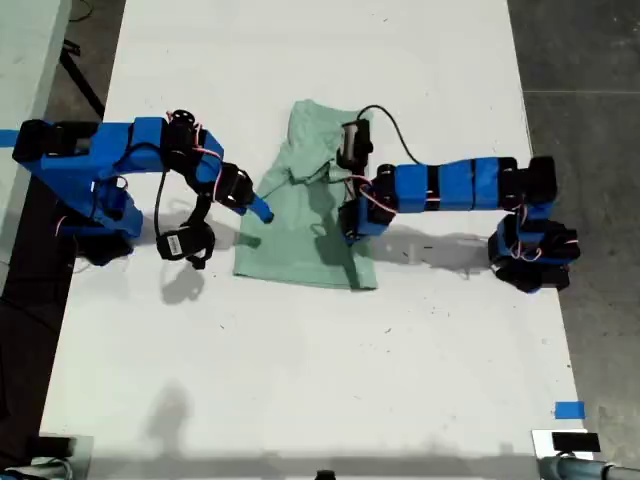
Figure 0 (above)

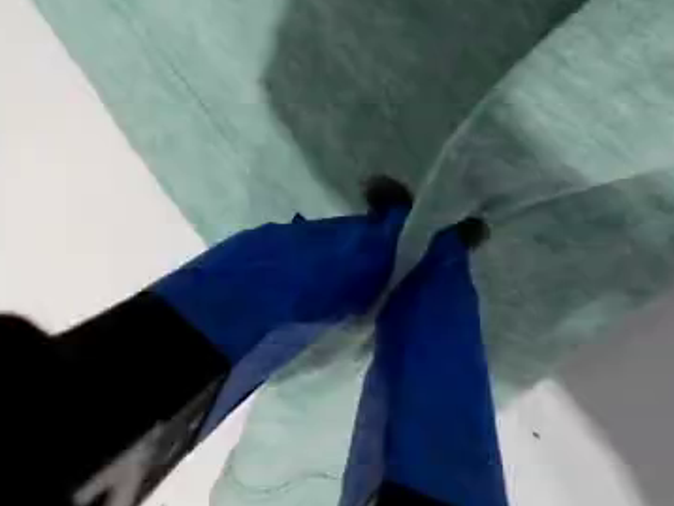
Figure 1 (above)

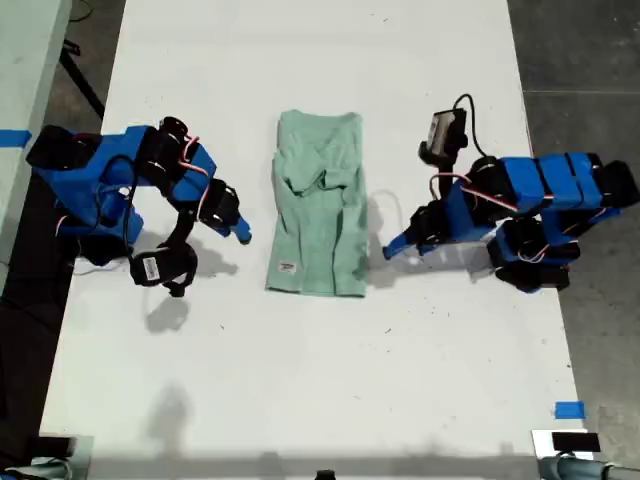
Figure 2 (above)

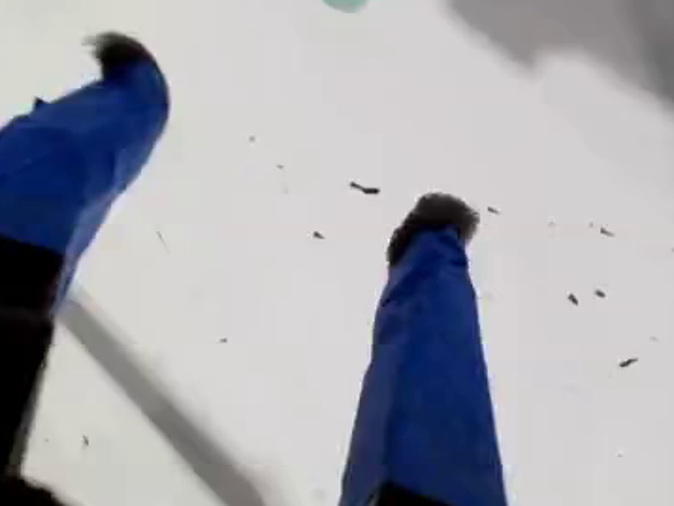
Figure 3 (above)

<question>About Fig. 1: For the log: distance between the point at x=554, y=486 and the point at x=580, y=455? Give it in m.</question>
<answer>around 0.012 m</answer>
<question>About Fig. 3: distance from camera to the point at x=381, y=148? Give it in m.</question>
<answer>around 0.273 m</answer>
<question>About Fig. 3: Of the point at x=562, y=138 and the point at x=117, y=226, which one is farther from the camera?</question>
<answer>the point at x=117, y=226</answer>
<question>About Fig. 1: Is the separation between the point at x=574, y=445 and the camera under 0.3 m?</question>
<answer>yes</answer>
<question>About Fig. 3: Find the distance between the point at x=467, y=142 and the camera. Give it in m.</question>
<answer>around 0.253 m</answer>
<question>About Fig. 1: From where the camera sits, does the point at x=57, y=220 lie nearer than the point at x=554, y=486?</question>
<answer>no</answer>
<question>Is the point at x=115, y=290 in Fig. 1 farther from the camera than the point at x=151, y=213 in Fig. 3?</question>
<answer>no</answer>
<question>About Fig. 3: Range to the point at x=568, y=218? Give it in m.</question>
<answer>around 0.246 m</answer>
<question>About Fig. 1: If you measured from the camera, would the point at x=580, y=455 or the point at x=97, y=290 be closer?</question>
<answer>the point at x=580, y=455</answer>
